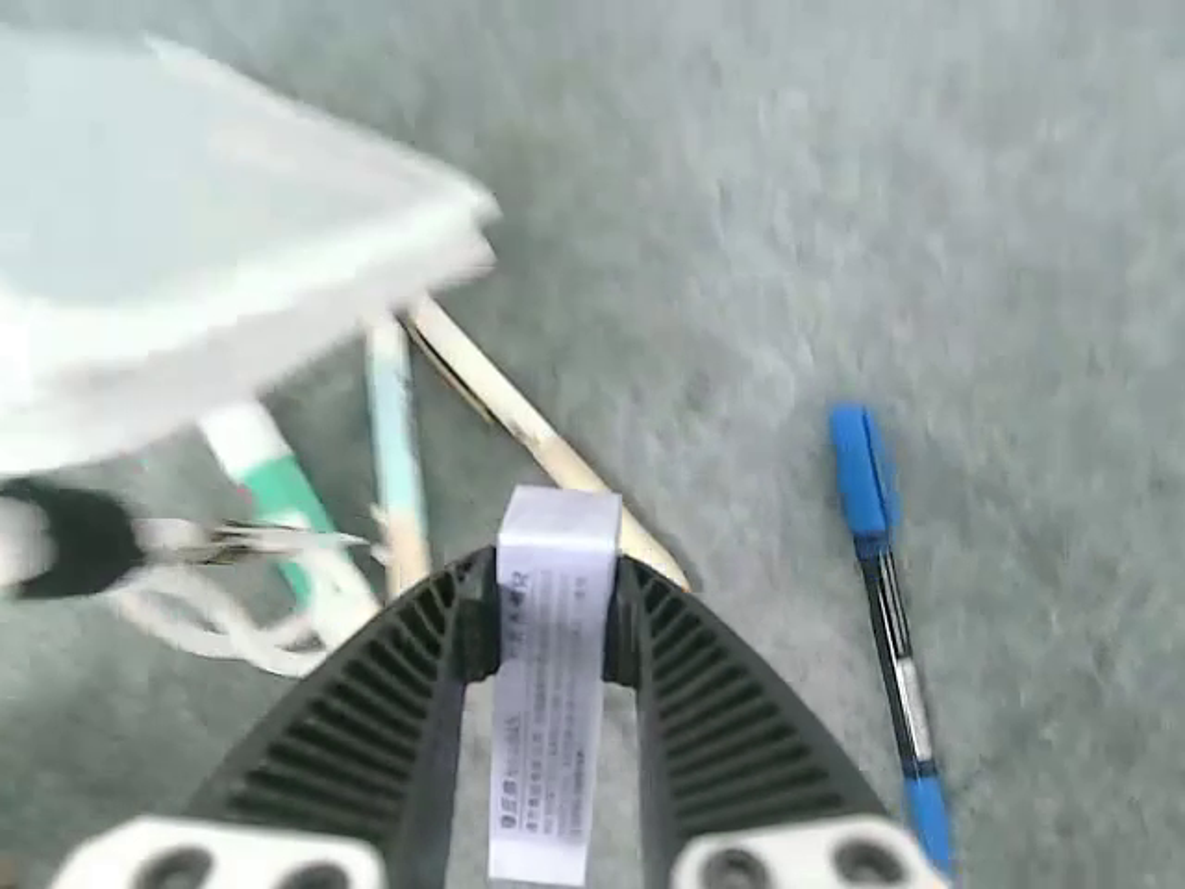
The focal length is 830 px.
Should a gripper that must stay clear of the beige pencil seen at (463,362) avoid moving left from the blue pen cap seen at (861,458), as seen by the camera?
yes
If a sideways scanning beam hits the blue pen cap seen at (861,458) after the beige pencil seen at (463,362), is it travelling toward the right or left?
right
